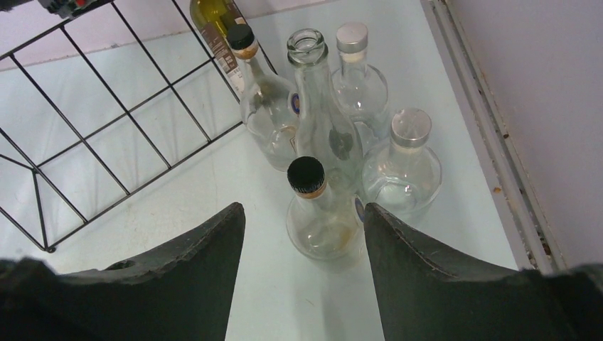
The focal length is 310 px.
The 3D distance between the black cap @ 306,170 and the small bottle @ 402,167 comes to 121 millimeters.
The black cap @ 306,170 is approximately 28 millimeters in width.
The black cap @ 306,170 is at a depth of 233 millimeters.
